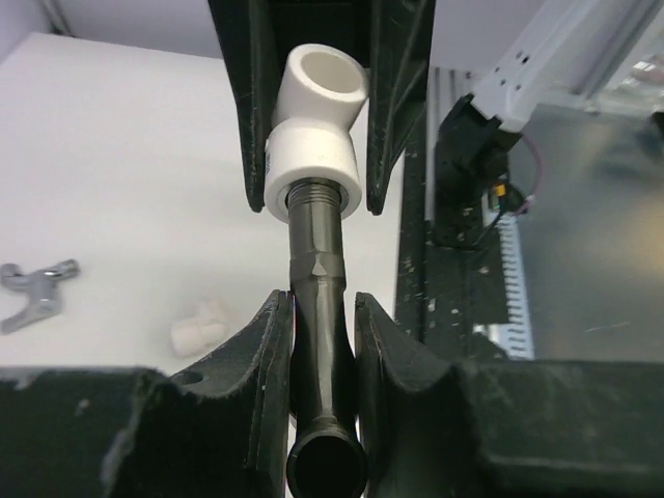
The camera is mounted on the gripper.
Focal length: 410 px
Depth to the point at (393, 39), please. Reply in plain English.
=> The image puts the point at (393, 39) at a depth of 150 millimetres.
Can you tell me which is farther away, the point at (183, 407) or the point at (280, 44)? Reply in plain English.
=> Looking at the point at (183, 407) and the point at (280, 44), the one further back is the point at (280, 44).
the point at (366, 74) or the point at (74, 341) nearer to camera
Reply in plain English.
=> Between the point at (366, 74) and the point at (74, 341), the one more in the foreground is the point at (366, 74).
